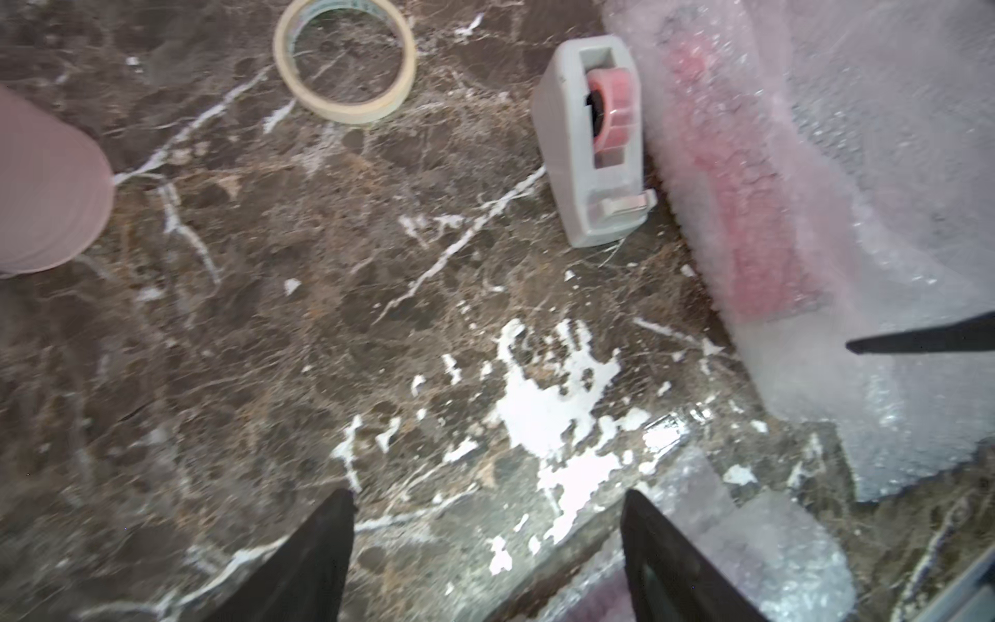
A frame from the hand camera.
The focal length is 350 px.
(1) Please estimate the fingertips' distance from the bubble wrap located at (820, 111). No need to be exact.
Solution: About 16 inches.
